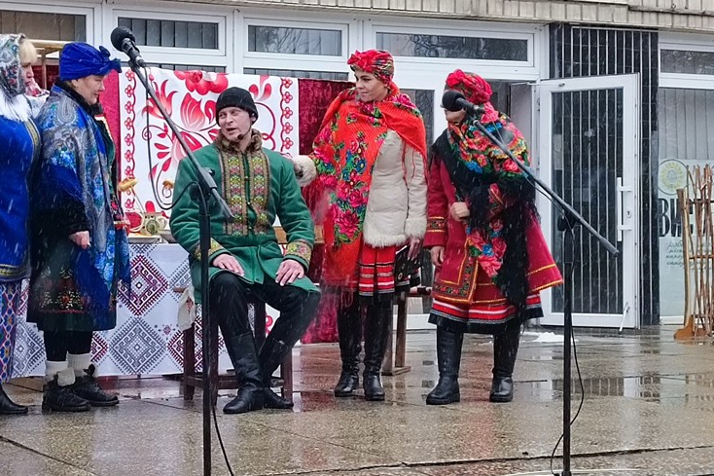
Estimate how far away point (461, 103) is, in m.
5.711
